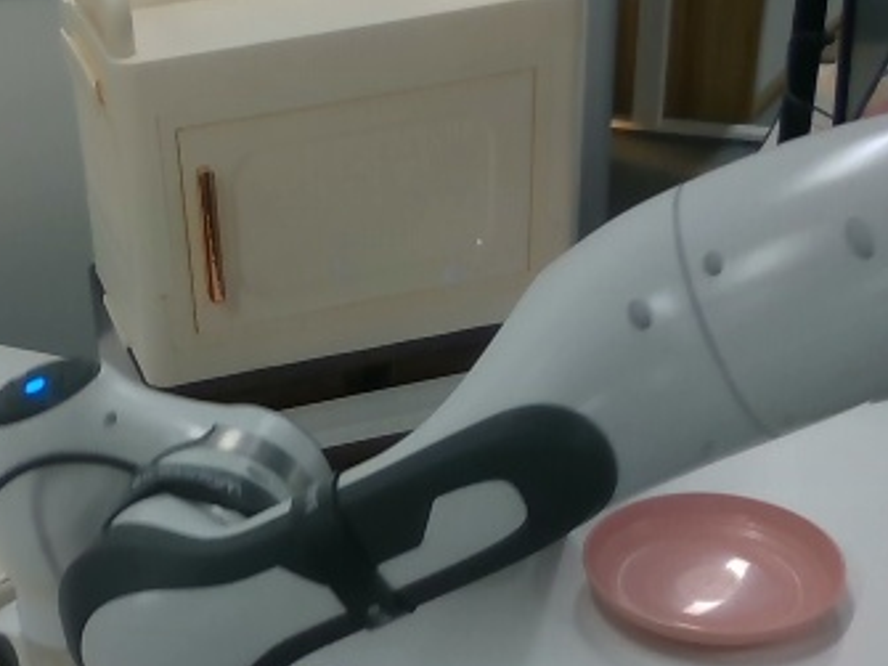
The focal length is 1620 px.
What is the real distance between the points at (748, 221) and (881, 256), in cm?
4.9
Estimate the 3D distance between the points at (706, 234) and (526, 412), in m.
0.095
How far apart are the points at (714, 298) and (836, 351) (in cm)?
4.8
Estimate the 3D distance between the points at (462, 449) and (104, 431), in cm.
20.6
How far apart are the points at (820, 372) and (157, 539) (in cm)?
27.6
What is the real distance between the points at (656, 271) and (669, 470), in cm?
8.1
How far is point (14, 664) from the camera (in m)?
0.890
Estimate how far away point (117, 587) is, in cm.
69.1
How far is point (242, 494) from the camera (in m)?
0.735
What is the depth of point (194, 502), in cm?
72.3
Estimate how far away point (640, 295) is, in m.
0.625
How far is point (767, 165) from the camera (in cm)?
61.8
